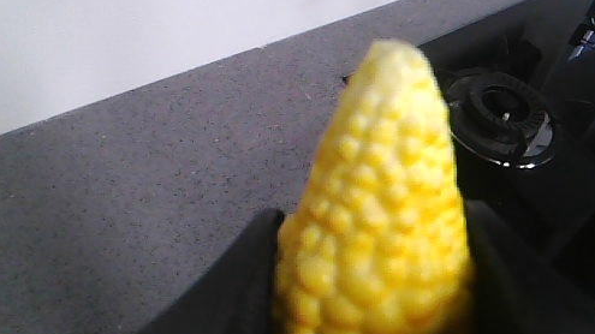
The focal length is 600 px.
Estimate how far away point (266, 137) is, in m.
0.696
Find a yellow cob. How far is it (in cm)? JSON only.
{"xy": [373, 310], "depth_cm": 8.8}
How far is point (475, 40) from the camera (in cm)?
94.2
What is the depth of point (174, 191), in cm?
61.4
